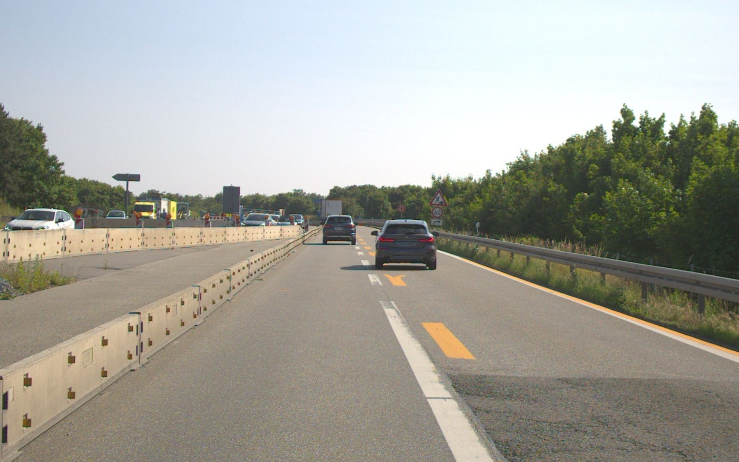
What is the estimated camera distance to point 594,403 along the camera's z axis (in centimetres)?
1215

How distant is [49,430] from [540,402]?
4308 millimetres

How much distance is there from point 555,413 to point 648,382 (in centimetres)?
277

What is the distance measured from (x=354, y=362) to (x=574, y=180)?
5476 centimetres

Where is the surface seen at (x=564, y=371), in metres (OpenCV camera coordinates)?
(1.96, 1.40, 14.63)

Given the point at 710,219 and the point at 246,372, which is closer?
the point at 246,372

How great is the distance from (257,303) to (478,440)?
15.0 m

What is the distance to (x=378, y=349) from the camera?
1633 cm

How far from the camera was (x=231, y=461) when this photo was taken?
9.00 m

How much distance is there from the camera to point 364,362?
1497 centimetres

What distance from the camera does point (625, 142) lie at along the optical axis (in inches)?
2524

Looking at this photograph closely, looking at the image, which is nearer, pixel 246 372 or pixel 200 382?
pixel 200 382

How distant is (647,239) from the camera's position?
46.0 m

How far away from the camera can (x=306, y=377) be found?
13.5 metres

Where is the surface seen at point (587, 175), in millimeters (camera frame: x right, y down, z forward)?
(9757, -2500, 65091)

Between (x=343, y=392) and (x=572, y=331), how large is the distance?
8049 millimetres

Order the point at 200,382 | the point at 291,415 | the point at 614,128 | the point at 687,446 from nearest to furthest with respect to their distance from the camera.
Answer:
the point at 687,446
the point at 291,415
the point at 200,382
the point at 614,128

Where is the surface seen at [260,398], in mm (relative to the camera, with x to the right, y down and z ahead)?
(-898, 1359, 11913)

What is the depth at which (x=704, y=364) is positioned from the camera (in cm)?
1597

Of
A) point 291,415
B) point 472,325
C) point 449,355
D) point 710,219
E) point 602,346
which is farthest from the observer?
point 710,219

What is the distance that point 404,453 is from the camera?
927cm

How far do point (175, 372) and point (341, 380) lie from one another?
1.65m
